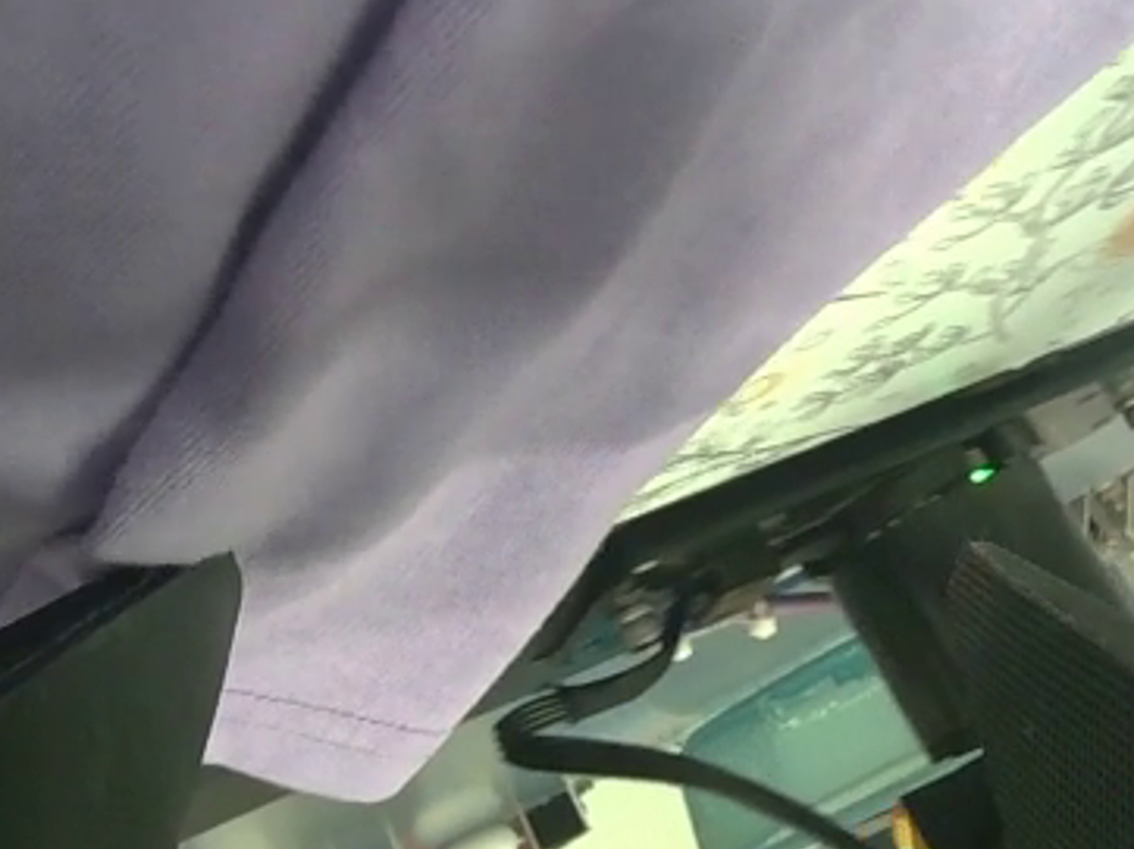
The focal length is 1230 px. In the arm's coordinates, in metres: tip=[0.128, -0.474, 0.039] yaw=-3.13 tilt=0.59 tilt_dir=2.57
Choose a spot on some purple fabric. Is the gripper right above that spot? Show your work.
Purple fabric: pixel (36, 267)
Where the gripper would land: (507, 430)
Gap right in the picture ≈ -0.032 m
Gap up in the picture ≈ 0.064 m
Picture right, in the arm's axes = (cos(yaw), sin(yaw)) = (cos(-3.13), sin(-3.13)) = (-1.000, -0.012)
Picture up, in the arm's axes = (-sin(yaw), cos(yaw)) = (0.012, -1.000)
Move = gap right × picture right + gap up × picture up = -0.032 × (-1.000, -0.012) + 0.064 × (0.012, -1.000) = (0.033, -0.064) m
Goal = tip + move = (0.128, -0.474) + (0.033, -0.064) = (0.161, -0.538) m
Distance to move = √(0.033² + (-0.064)²) = 0.072 m
Lined up (within 0.02 m)? 0.072 ≥ 0.02, so no
